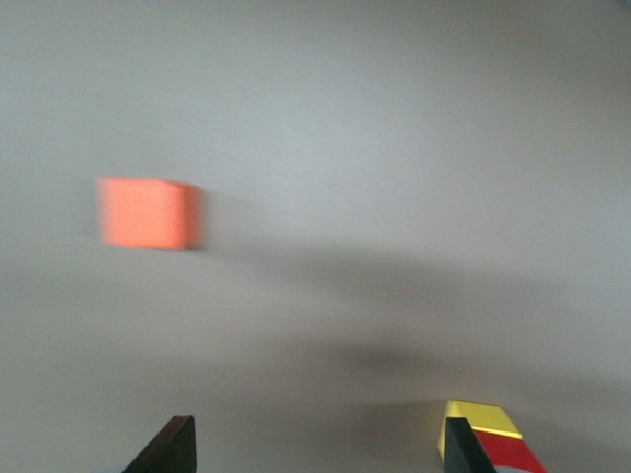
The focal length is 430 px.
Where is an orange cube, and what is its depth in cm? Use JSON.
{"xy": [143, 212], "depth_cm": 31.6}
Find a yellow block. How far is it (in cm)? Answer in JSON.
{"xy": [487, 417], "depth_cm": 36.3}
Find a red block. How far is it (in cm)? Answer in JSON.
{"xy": [509, 452], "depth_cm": 31.4}
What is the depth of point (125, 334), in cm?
38.2
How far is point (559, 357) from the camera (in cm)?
38.5
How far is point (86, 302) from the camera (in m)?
0.38
